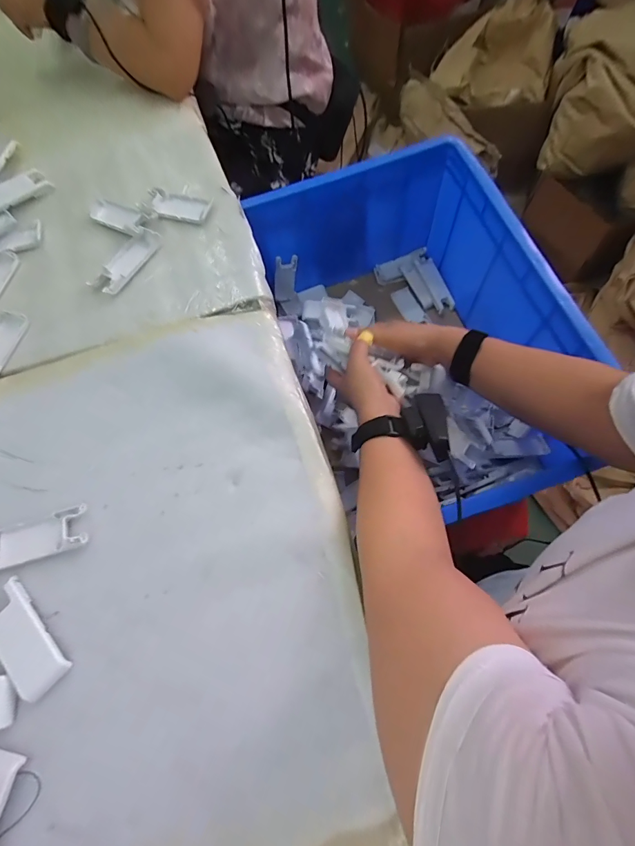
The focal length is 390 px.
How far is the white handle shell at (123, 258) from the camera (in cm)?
49.7
